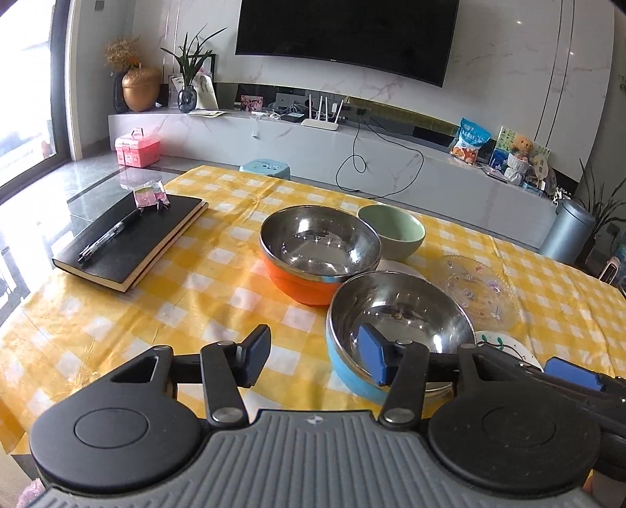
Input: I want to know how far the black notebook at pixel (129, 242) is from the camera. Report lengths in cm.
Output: I'd estimate 31.7 cm.
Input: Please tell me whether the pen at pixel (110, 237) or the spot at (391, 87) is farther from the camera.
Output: The more distant is the spot at (391, 87).
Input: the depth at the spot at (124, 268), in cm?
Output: Depth: 27.9 cm.
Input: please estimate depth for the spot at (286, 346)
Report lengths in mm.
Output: Close to 268 mm.
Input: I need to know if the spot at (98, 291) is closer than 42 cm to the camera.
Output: Yes.
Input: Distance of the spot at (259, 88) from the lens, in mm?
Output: About 1617 mm from the camera.
